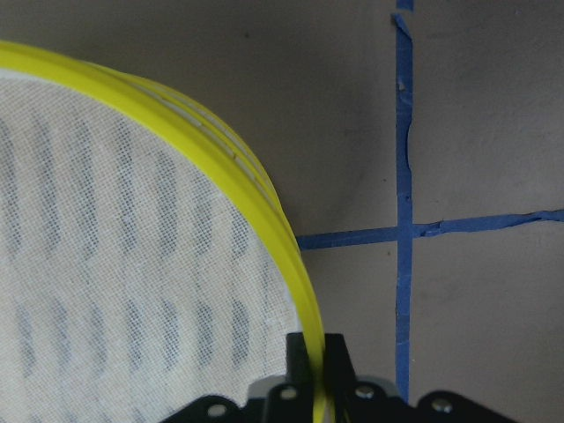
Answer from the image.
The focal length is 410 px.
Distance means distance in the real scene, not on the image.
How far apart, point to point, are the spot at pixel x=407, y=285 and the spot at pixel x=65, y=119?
22.6 cm

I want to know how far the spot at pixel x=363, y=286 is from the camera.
27.8 cm

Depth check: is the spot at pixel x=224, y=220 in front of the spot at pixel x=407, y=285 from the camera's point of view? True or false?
True

